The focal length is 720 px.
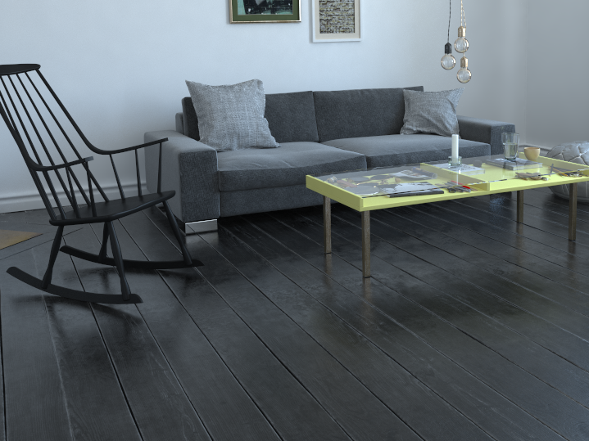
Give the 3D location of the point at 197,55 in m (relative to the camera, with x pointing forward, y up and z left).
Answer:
(5.12, 1.18, 0.69)

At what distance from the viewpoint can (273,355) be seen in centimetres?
262

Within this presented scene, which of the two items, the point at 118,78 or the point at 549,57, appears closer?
the point at 118,78

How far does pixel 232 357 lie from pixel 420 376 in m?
0.66

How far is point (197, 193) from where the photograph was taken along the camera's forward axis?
4.14 m

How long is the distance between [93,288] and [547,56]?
14.4ft

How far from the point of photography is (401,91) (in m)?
5.39

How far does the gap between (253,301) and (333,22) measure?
9.90ft

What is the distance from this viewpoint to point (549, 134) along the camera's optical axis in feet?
20.0

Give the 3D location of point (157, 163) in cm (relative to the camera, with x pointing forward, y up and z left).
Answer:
(460, 37, 86)

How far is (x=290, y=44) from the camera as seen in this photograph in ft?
17.6

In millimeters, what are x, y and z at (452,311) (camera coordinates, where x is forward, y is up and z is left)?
(2928, -362, -635)

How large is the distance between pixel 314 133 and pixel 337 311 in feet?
7.73

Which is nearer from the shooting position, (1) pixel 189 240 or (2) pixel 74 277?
(2) pixel 74 277

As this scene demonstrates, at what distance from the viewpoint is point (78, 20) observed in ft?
15.6

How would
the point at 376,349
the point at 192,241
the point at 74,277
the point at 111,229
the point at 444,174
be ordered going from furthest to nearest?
1. the point at 444,174
2. the point at 192,241
3. the point at 74,277
4. the point at 111,229
5. the point at 376,349

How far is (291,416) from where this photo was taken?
221 cm

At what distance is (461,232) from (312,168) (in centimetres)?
97

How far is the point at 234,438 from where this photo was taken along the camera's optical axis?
210cm

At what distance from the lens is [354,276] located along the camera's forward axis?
11.1ft

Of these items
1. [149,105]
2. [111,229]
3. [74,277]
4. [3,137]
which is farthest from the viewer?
[149,105]

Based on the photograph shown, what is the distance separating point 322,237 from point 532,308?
1388mm

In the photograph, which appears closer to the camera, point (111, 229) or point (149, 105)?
point (111, 229)
